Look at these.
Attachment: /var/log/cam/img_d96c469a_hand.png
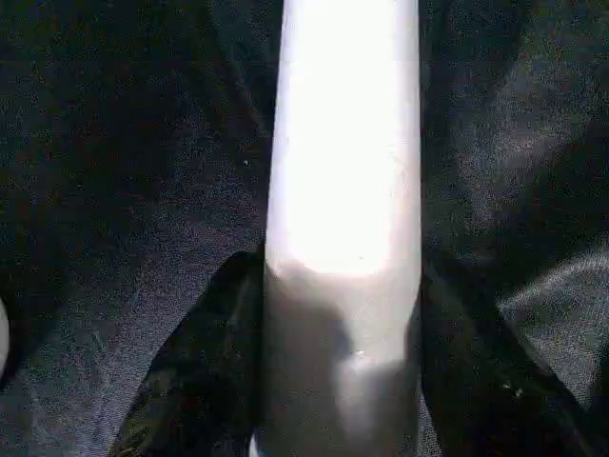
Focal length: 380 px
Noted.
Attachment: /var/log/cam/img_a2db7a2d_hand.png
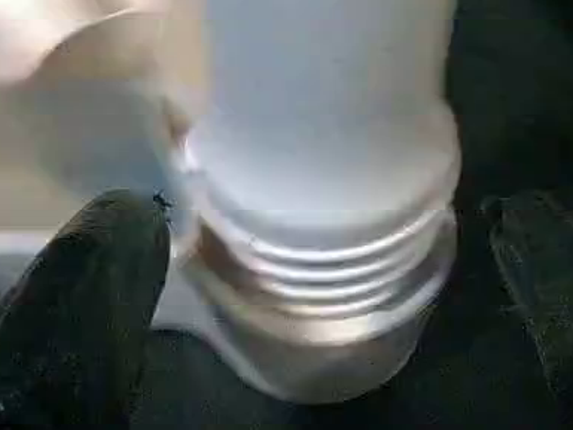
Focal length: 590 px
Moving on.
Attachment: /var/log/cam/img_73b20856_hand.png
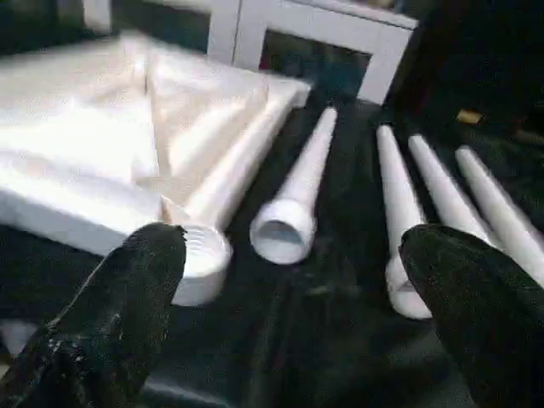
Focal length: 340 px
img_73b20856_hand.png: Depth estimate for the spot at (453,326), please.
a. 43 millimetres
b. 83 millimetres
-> b
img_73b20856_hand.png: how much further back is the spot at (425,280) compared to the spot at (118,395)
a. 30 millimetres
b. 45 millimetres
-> a
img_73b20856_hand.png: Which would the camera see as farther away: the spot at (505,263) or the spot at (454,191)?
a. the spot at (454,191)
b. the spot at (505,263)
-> a
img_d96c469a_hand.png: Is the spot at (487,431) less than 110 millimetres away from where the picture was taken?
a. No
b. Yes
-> b
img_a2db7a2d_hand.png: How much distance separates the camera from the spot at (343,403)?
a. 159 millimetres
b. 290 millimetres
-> a
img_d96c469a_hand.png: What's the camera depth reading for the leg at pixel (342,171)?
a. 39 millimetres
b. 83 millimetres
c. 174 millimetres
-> b
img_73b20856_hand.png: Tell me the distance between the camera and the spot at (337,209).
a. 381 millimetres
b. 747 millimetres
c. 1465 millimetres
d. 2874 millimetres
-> a
